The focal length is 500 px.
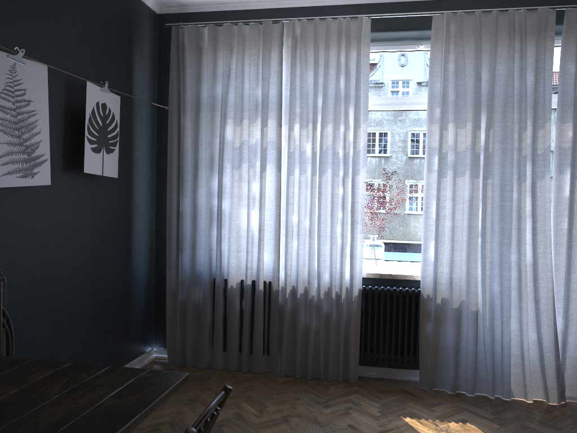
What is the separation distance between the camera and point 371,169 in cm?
416

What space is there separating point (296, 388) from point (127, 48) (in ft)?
9.33

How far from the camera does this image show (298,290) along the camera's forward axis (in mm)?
3872

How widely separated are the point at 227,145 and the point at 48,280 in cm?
171

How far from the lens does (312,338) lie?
387 centimetres

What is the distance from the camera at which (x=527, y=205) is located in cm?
358

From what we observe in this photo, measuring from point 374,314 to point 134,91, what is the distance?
8.36 feet

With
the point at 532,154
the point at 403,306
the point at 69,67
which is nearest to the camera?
the point at 69,67

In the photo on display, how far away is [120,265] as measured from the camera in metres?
3.78

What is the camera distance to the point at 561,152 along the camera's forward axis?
3.52 m

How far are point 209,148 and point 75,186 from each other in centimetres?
115

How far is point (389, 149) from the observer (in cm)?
413

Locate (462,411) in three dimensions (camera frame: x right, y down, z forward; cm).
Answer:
(116, 125, 335)

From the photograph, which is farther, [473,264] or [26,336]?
[473,264]

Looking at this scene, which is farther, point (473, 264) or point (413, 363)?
point (413, 363)

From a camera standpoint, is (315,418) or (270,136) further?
(270,136)

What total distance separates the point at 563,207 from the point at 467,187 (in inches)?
26.1

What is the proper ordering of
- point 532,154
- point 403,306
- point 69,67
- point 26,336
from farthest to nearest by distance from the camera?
point 403,306
point 532,154
point 69,67
point 26,336

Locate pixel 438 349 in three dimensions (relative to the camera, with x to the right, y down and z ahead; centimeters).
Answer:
(112, 94, 373)

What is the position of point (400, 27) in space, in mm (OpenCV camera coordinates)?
(867, -1528, 3874)

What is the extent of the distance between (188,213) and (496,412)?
268 cm

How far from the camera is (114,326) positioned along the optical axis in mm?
3724

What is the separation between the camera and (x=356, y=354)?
3.85 meters
